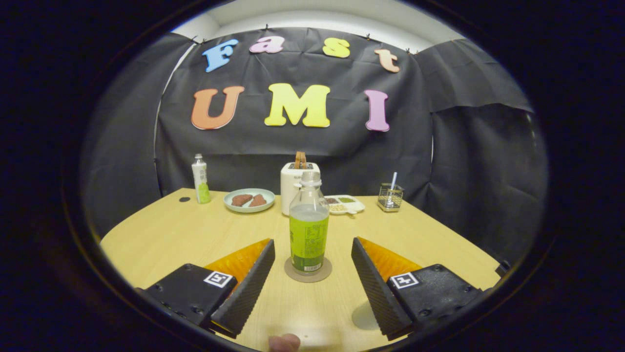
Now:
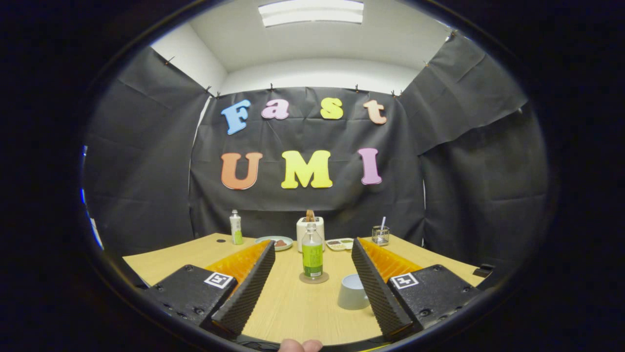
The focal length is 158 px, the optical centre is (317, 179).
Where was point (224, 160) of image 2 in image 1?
[197, 98]
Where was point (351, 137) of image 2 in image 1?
[357, 77]
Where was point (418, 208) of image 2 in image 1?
[424, 169]
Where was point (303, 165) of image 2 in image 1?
[295, 99]
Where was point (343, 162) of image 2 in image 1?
[346, 101]
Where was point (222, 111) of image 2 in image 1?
[204, 52]
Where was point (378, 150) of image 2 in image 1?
[388, 95]
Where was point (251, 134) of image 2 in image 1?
[233, 69]
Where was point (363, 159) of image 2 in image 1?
[370, 101]
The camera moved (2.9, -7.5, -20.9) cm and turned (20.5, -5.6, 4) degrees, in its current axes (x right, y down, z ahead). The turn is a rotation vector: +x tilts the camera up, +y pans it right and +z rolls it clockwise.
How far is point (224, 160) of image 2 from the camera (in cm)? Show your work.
In image 1: (197, 98)
Lens distortion: too large to triangulate
Depth by eye ≈ 95.3 cm
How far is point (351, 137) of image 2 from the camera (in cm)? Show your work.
In image 1: (357, 77)
Lens distortion: too large to triangulate
Depth by eye ≈ 106.3 cm
